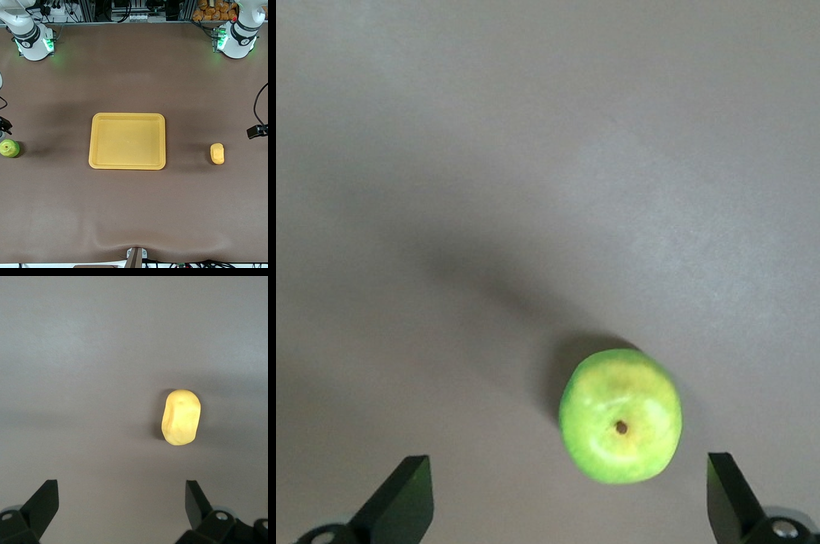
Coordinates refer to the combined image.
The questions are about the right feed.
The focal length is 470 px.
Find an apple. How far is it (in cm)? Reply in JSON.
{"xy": [621, 416], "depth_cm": 25.7}
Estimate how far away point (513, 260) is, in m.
0.32
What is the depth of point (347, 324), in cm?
31.8
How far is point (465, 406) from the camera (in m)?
0.33
